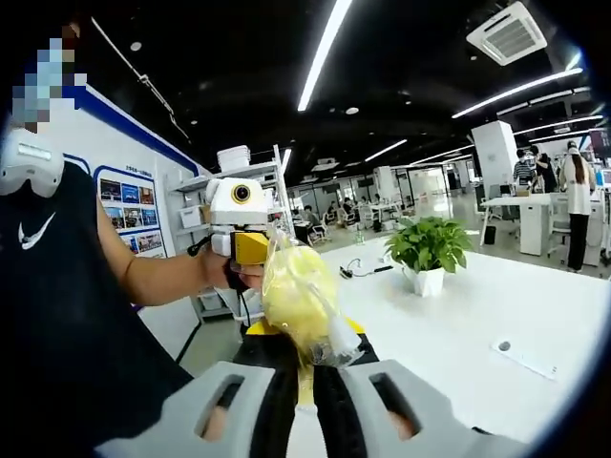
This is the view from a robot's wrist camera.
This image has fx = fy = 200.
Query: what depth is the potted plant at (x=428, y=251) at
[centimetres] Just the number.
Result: 63.2
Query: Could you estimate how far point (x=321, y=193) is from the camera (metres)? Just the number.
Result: 5.808
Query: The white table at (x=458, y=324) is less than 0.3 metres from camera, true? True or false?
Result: False
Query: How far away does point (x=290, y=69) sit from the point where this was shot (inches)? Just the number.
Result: 72.4
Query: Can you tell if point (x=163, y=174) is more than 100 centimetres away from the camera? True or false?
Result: True
